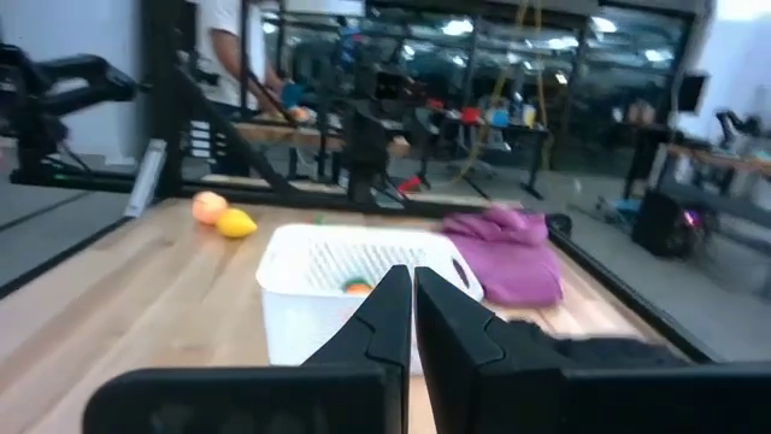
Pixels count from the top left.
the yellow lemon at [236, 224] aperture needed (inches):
1.8
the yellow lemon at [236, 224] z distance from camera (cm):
58.7
